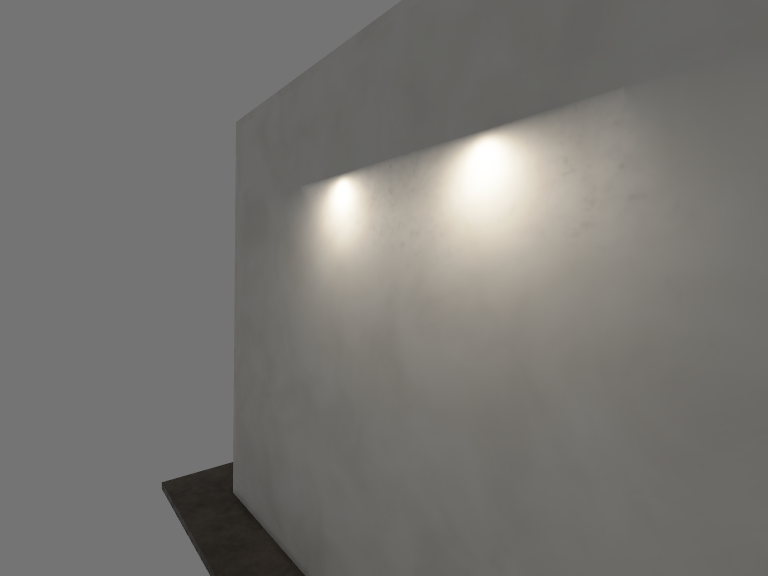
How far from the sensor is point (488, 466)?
1.208 meters

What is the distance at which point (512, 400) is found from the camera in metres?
1.145

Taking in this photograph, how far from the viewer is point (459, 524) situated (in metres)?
1.293

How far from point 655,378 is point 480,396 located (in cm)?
47.8

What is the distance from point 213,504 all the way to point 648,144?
3016 mm

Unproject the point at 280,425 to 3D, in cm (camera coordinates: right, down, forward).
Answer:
(-57.8, 76.8, 224.9)

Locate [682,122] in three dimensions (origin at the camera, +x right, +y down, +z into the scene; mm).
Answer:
(623, -345, 840)

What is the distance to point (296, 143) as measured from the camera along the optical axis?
82.30 inches

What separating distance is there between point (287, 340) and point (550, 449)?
58.31 inches

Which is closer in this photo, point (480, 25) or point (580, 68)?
point (580, 68)

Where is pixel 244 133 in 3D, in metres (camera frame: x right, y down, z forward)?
(-0.905, -1.003, 2.614)

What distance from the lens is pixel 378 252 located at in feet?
5.224

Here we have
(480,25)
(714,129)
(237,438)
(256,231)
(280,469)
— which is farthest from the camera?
(237,438)

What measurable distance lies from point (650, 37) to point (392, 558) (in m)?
1.801

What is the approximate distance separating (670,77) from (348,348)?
137.4cm

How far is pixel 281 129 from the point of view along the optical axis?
2.218m

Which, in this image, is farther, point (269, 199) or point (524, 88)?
point (269, 199)

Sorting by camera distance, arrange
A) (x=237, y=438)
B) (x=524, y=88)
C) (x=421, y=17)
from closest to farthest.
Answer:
(x=524, y=88) < (x=421, y=17) < (x=237, y=438)

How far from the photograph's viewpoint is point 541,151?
3.527 ft

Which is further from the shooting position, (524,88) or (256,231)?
(256,231)

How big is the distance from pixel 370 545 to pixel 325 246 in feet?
4.222

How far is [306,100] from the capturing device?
2010 mm

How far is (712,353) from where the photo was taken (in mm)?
805
